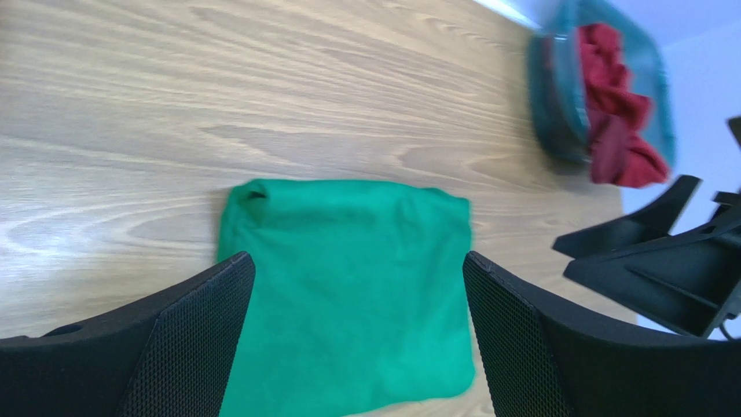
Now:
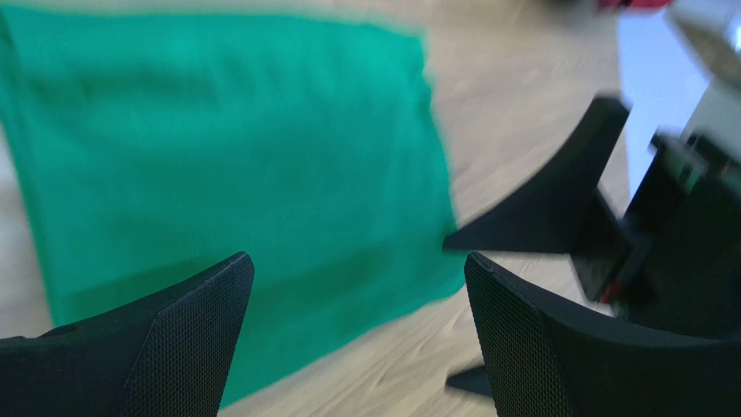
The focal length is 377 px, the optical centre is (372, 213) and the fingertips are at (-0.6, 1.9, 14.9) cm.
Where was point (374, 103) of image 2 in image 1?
[432, 237]
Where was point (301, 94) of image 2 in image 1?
[393, 227]
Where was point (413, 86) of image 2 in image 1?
[459, 227]
